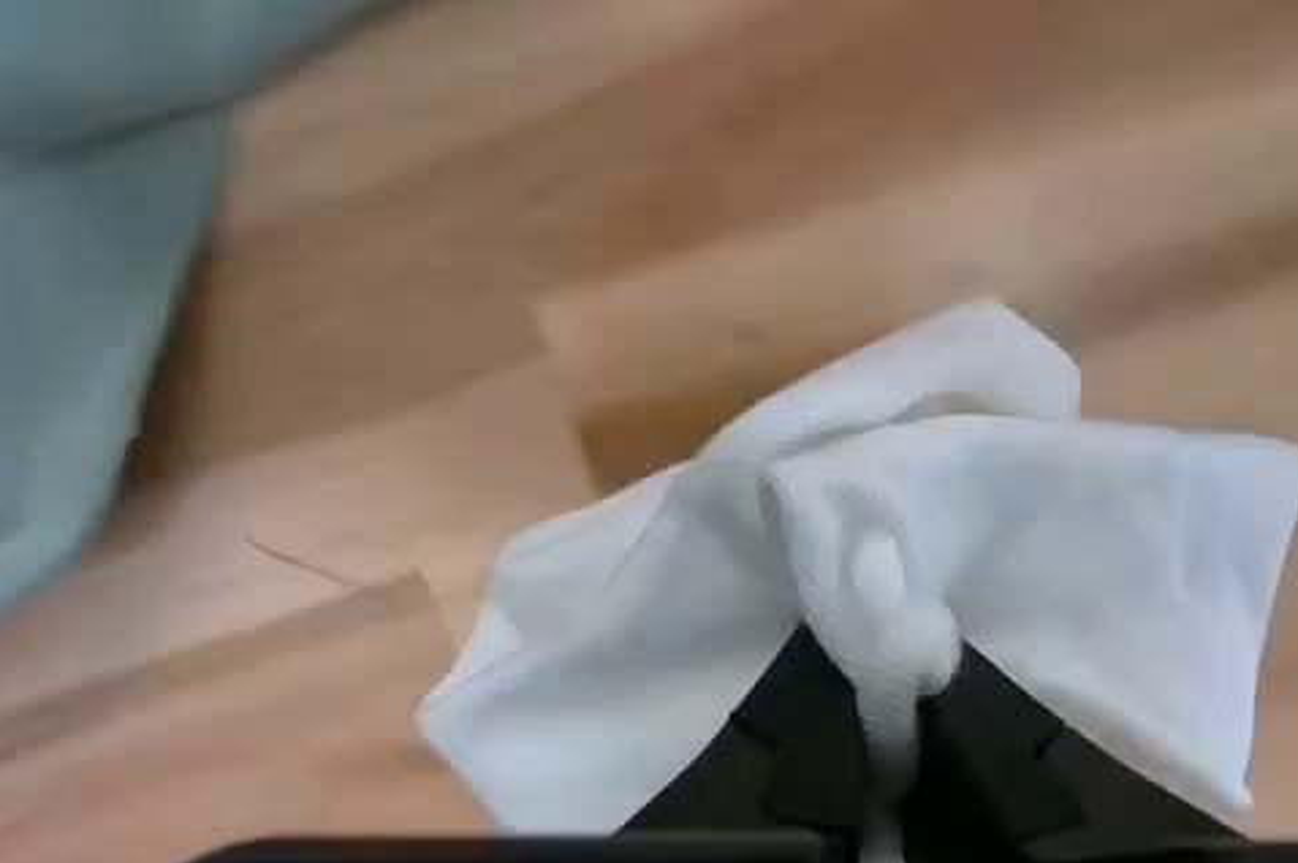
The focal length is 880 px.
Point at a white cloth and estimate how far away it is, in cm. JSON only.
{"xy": [913, 514], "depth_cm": 10.2}
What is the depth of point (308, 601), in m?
0.180
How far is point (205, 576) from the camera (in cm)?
17.7
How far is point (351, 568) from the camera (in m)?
0.181
